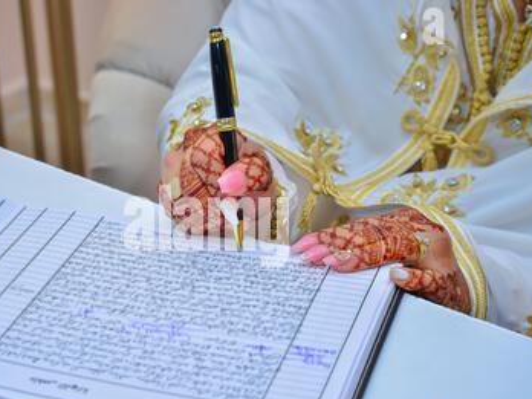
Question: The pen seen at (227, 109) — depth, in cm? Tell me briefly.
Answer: About 82.3 centimetres from the camera.

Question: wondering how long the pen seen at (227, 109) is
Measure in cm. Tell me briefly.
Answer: around 13.0 centimetres

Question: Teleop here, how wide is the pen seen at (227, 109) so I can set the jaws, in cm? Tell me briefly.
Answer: About 1.4 centimetres across.

